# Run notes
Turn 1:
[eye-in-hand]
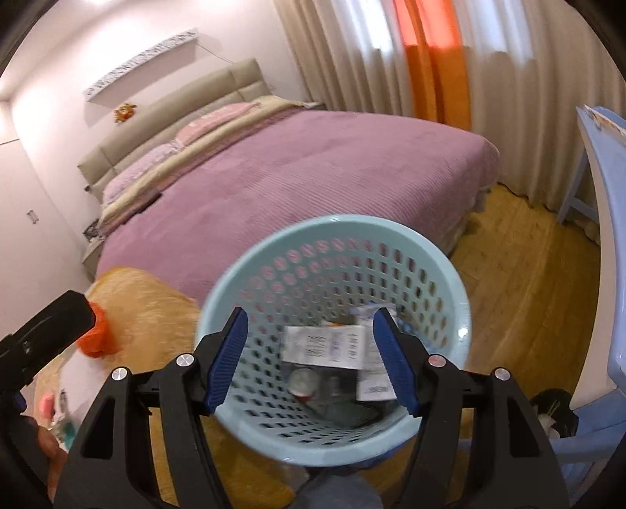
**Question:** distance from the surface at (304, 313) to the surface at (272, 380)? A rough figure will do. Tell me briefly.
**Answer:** My estimate is 12 centimeters.

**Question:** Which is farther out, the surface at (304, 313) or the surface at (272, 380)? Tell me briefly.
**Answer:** The surface at (304, 313) is the more distant one.

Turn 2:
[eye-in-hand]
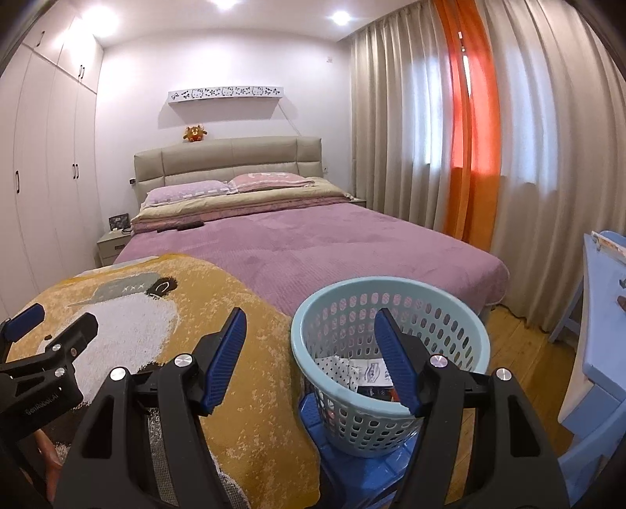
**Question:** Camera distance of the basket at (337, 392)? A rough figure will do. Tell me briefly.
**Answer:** Somewhere near 20 centimeters.

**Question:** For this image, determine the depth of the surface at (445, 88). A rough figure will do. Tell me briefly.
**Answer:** That's 136 centimeters.

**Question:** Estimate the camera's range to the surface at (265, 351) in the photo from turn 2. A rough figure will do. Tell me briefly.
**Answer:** The camera is 23 centimeters from the surface at (265, 351) in the photo from turn 2.

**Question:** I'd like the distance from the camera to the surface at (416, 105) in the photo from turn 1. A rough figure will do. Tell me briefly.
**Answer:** Roughly 138 centimeters from the viewpoint.

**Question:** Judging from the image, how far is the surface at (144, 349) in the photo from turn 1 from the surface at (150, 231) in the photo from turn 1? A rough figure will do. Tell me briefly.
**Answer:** It's about 93 centimeters.

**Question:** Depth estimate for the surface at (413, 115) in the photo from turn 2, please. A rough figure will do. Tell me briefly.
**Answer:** Around 174 centimeters.

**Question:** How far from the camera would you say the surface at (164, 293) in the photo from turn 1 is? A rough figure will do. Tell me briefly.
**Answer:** I'd say 29 centimeters.

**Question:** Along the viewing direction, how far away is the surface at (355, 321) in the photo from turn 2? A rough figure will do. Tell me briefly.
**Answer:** Roughly 42 centimeters.

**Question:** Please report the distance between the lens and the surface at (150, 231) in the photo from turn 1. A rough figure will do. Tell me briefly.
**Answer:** Maybe 92 centimeters.

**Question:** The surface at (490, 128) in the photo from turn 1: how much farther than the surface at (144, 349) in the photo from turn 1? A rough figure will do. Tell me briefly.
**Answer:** Depth difference is 84 centimeters.

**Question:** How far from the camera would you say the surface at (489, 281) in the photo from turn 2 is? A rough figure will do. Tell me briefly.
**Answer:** About 87 centimeters.

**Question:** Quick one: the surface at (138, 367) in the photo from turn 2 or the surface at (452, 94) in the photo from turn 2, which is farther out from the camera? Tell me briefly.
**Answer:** The more distant is the surface at (452, 94) in the photo from turn 2.

